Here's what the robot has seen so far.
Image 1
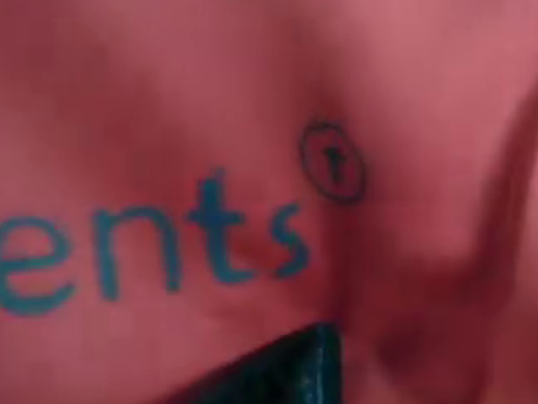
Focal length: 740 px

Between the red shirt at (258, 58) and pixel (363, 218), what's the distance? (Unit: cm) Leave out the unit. 3.2
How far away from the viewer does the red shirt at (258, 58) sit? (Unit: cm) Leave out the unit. 11.9
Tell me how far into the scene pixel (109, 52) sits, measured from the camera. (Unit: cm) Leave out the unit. 11.7
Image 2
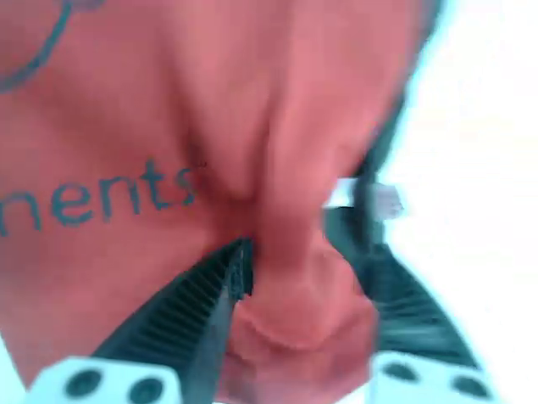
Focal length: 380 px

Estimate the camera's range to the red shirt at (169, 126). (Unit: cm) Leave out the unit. 12.5
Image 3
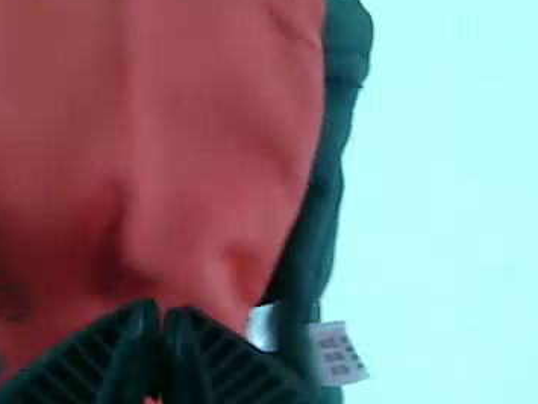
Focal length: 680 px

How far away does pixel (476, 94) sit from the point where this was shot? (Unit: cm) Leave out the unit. 21.9
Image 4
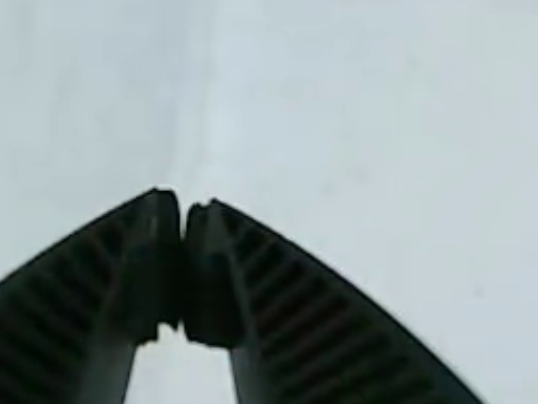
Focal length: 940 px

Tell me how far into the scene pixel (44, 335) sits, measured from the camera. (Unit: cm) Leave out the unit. 10.5
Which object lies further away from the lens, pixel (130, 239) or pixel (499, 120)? pixel (499, 120)
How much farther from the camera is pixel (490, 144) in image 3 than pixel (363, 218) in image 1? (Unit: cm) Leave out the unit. 9.5
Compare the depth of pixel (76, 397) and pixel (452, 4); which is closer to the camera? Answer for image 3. pixel (76, 397)
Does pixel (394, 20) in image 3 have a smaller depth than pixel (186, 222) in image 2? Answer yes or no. No
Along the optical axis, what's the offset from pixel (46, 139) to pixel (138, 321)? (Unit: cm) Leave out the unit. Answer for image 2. -2.7
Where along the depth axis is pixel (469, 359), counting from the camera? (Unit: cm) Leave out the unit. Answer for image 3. 22.3
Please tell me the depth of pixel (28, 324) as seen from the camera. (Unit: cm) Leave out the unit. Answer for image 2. 13.1
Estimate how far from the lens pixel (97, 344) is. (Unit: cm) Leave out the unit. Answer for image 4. 10.6
